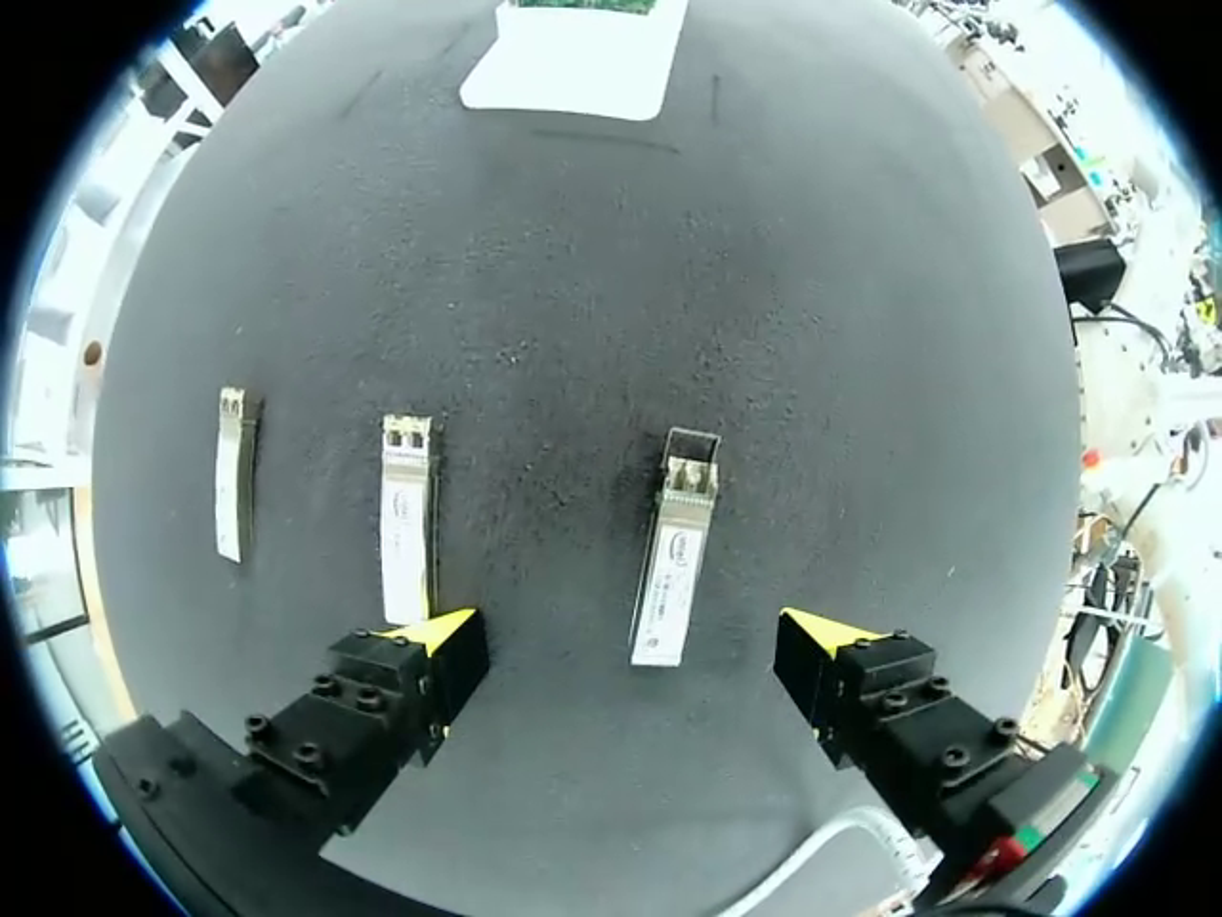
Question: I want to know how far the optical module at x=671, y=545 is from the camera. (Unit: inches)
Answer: 3.9 inches

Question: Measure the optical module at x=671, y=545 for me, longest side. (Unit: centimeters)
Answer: 6.5 centimeters

